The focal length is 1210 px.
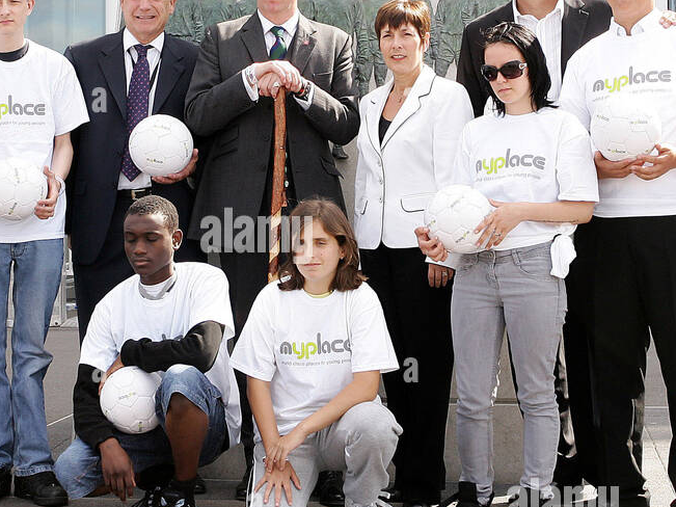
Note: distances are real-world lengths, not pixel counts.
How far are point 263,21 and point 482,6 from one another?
169cm

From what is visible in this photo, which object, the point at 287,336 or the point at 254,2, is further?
the point at 254,2

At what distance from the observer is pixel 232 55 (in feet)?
16.0

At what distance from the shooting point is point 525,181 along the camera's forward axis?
14.1ft

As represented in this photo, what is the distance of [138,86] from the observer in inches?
199

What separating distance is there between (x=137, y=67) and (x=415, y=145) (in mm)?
1274

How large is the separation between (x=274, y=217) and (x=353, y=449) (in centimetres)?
105

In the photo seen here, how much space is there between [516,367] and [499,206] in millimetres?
582

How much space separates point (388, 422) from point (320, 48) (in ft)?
5.18

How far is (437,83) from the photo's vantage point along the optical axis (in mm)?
4711

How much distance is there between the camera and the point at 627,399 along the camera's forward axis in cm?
450

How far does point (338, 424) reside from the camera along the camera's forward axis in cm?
430

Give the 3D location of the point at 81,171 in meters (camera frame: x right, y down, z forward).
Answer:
(-1.08, -0.34, 5.04)

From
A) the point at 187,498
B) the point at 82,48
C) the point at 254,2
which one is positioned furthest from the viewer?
the point at 254,2

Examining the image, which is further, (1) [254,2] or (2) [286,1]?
(1) [254,2]

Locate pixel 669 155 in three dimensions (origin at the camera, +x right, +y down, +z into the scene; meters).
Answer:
(1.13, -0.33, 4.23)

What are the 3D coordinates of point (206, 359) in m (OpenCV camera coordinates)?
(-0.47, 0.38, 4.27)

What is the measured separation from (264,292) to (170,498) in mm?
814

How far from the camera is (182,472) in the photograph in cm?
427

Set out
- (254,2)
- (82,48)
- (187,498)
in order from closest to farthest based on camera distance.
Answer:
(187,498) < (82,48) < (254,2)

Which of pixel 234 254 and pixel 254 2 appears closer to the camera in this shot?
pixel 234 254

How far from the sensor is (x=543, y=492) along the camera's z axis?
4343 mm

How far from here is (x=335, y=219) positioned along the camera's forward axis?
432 cm
